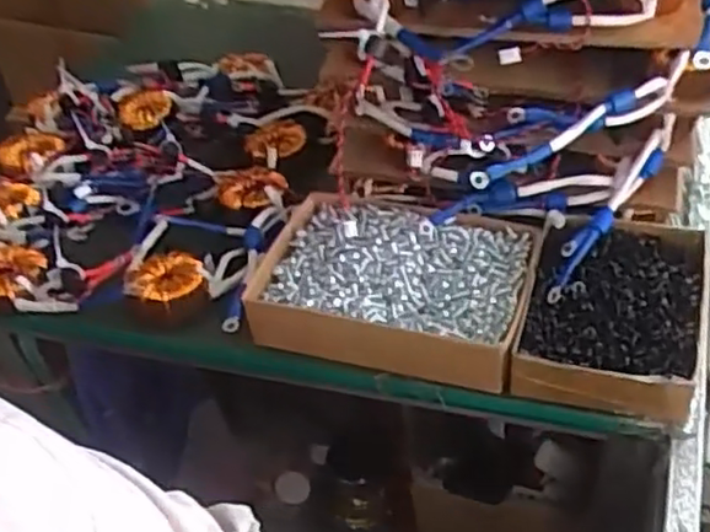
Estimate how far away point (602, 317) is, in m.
0.60
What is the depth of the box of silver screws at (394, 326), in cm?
64.1
